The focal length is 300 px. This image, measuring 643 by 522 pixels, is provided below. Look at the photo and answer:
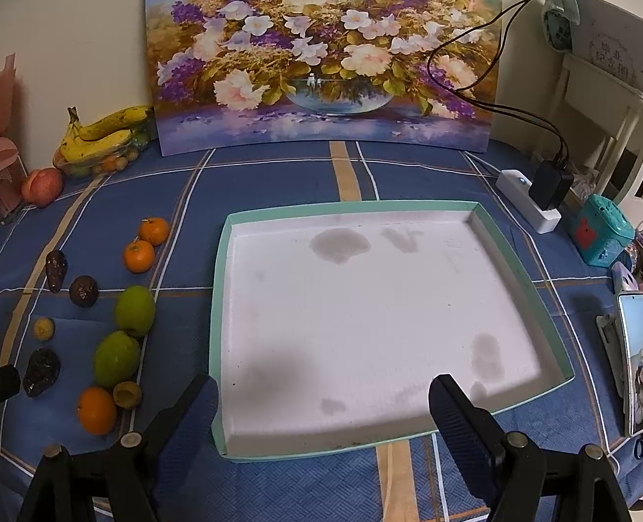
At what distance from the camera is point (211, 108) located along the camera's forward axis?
42.4cm

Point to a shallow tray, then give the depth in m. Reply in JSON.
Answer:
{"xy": [219, 303], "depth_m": 0.235}

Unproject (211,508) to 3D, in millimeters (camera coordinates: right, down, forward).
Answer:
(-76, 163, 142)

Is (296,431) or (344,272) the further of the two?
(344,272)

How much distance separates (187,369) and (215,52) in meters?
0.45

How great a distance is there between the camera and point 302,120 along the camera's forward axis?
0.45m

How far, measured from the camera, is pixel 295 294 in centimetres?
26.5

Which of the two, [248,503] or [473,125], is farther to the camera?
[473,125]

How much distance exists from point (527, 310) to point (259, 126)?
1.478ft

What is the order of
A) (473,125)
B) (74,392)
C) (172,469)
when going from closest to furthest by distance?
1. (172,469)
2. (74,392)
3. (473,125)

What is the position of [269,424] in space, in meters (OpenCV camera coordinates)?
(-0.037, 0.114, 0.188)

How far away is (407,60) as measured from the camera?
1.287ft

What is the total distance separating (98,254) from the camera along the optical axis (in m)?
0.30

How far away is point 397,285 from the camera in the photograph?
0.27m

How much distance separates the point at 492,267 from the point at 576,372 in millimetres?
151

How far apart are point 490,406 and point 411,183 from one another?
0.962ft

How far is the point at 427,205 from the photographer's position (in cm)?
32.3

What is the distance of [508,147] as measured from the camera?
0.54 meters
